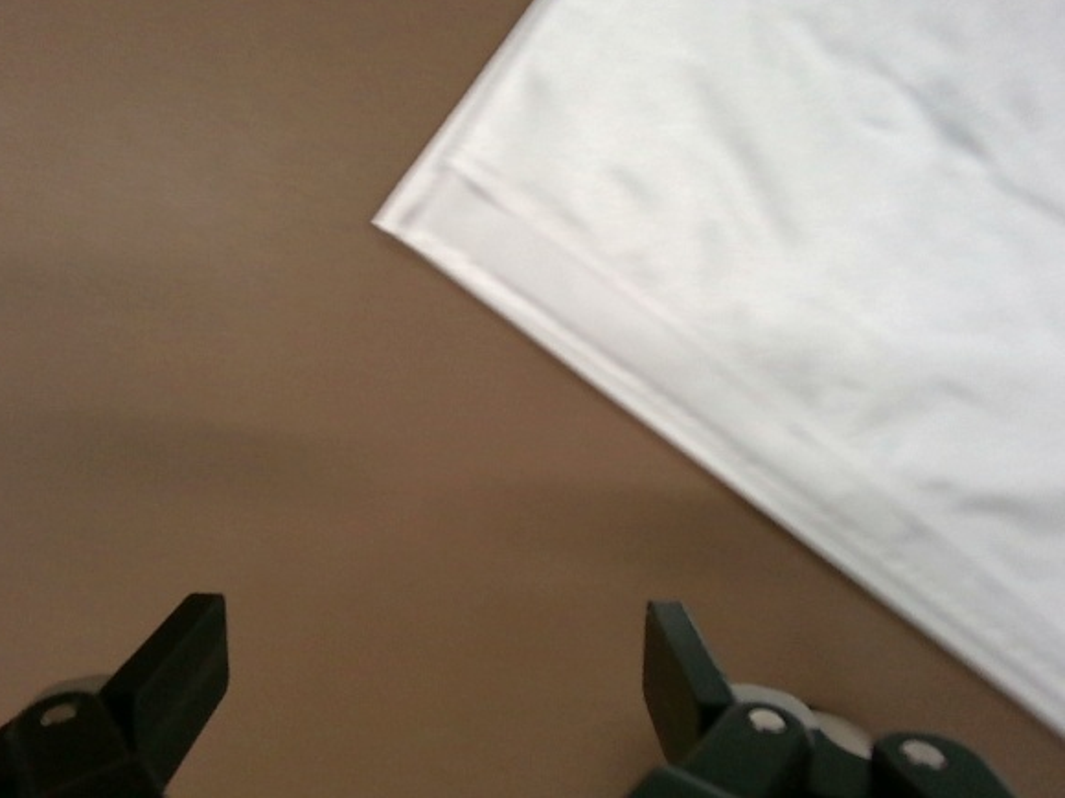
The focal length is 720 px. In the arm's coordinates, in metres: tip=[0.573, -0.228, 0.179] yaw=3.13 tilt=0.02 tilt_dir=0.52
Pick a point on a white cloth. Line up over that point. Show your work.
White cloth: pixel (753, 171)
Going straight down, the gripper lands at: (468, 455)
Offset right in the image ≈ 0.133 m
Offset up in the image ≈ 0.132 m
Image right, in the arm's axes = (cos(yaw), sin(yaw)) = (cos(3.13), sin(3.13)) = (-1.000, 0.012)
Image up, in the arm's axes = (-sin(yaw), cos(yaw)) = (-0.012, -1.000)
Move = offset right * image right + offset up * image up = 0.133 * (-1.000, 0.012) + 0.132 * (-0.012, -1.000) = (-0.135, -0.130) m
Goal = tip + move = (0.573, -0.228) + (-0.135, -0.130) = (0.438, -0.358) m
Length of the move = sqrt((-0.135)^2 + (-0.130)^2) = 0.187 m
Lined up to begin with (within 0.02 m)? 0.187 >= 0.02, so no
